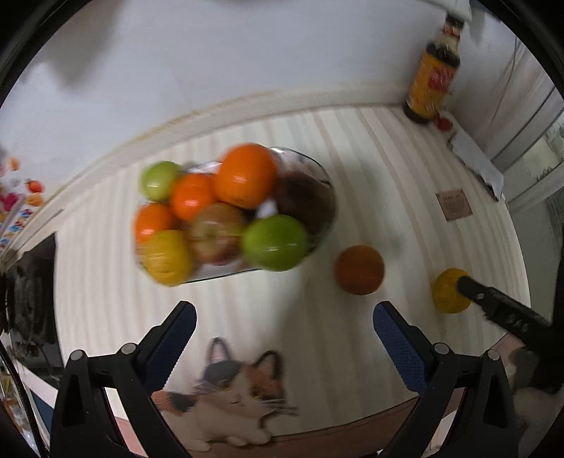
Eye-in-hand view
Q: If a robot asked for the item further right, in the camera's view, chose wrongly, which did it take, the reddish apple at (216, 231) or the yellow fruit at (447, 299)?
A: the reddish apple
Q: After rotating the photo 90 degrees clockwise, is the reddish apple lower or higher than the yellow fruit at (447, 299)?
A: higher
